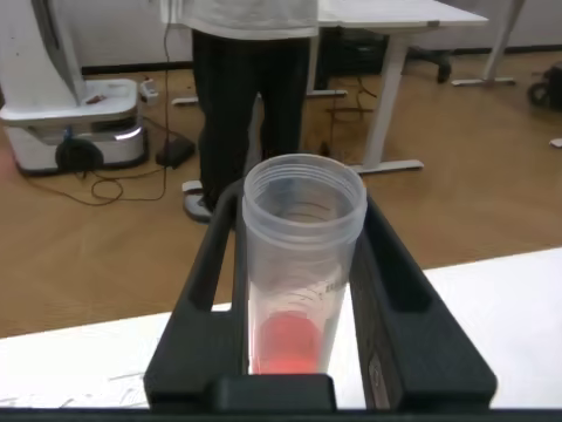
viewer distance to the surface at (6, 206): 151 centimetres
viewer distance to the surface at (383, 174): 187 centimetres
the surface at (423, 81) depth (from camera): 291 centimetres
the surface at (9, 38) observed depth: 138 centimetres
